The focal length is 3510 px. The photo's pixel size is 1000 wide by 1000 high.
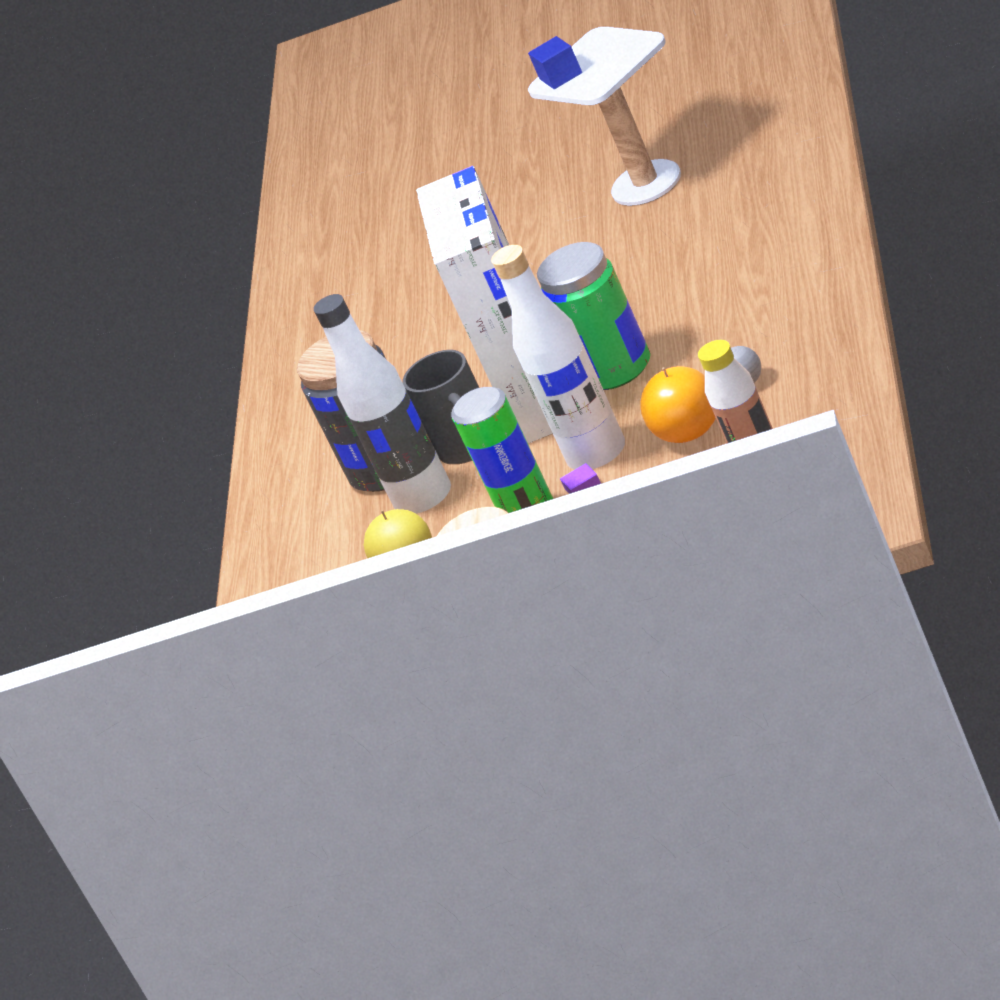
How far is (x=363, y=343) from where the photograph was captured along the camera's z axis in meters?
3.271

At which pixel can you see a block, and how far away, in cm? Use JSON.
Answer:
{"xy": [555, 62], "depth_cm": 357.3}

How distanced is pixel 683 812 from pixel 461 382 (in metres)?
0.706

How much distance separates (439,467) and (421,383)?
0.098 metres

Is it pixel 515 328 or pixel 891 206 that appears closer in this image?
pixel 515 328

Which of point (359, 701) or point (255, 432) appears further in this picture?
point (255, 432)

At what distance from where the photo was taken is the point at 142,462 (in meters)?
5.287

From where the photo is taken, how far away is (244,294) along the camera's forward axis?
18.318ft

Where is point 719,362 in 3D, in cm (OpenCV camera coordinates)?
(19.6, -12.3, 313.4)

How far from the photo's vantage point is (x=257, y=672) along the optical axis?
269.0 cm

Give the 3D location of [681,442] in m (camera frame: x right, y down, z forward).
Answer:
(0.169, -0.053, 3.262)

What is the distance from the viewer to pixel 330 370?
3.337 meters

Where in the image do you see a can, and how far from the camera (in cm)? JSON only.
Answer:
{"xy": [500, 450], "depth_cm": 320.8}

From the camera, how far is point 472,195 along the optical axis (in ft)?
10.934

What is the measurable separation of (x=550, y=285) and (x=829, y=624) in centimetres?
75.9

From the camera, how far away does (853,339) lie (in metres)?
3.306

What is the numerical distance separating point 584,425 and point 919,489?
33.8 cm

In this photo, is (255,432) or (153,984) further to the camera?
(255,432)

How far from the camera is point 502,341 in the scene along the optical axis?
3311 millimetres
